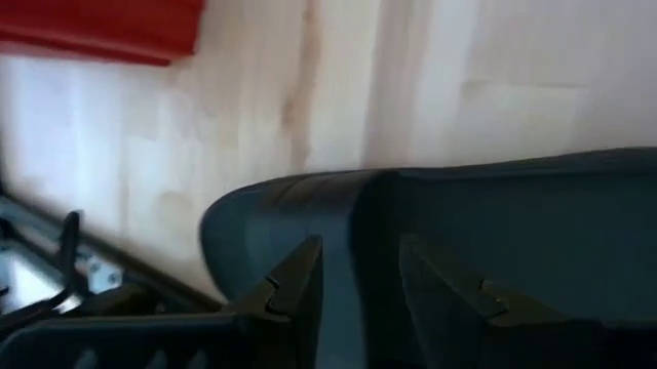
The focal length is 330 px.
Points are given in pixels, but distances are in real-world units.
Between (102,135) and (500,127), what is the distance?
0.346 meters

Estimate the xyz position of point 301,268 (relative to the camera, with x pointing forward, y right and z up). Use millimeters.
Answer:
(79, -7, -19)

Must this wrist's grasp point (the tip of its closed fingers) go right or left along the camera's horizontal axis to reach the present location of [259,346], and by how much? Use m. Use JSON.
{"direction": "left", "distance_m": 0.019}

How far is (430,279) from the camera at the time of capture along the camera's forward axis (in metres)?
0.080

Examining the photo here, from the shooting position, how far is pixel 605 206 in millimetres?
127

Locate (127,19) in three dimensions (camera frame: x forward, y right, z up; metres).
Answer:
(0.197, -0.122, 0.101)

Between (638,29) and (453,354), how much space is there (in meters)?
0.141

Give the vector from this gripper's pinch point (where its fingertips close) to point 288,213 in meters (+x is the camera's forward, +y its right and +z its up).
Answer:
(0.046, -0.030, 0.007)

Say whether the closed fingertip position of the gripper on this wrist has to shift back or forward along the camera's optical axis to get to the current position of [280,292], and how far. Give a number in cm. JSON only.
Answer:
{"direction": "back", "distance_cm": 4.3}

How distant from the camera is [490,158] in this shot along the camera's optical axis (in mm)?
156

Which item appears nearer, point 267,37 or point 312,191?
point 312,191

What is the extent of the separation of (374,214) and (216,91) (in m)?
0.155

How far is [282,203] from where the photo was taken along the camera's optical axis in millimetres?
161

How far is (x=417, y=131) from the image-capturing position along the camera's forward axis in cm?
17.0

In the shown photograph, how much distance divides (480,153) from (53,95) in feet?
1.400

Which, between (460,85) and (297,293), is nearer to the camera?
(297,293)

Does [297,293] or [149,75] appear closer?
[297,293]

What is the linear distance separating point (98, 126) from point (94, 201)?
0.272 feet

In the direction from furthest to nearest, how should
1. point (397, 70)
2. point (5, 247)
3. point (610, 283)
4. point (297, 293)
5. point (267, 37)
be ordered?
point (5, 247)
point (267, 37)
point (397, 70)
point (610, 283)
point (297, 293)

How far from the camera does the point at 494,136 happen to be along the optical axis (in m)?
0.153

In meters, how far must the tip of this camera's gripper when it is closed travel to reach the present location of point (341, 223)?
0.029

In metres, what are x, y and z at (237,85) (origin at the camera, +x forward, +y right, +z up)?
(0.225, -0.063, 0.070)

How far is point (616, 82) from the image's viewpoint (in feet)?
0.424

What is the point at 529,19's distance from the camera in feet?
0.458

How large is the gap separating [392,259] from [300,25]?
0.143m

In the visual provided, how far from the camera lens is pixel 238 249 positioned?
19.6 cm

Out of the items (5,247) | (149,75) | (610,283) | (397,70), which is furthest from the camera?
(5,247)
